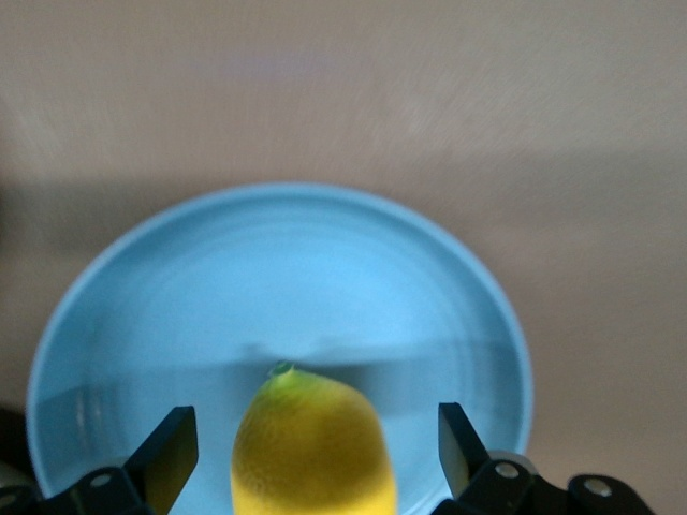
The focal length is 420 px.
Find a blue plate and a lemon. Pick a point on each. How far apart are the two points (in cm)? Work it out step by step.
Blue plate: pixel (322, 279), depth ≈ 17.9 cm
Lemon: pixel (308, 446), depth ≈ 13.9 cm
Offset in the image plane ≈ 5.4 cm
Depth offset = 17.9 - 13.9 = 4.0 cm
Distance = √(offset in the image plane² + depth offset²) = √(5.4² + 4.0²) = 6.7 cm
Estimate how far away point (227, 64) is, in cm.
16.6
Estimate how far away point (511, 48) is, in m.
0.175
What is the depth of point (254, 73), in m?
0.168
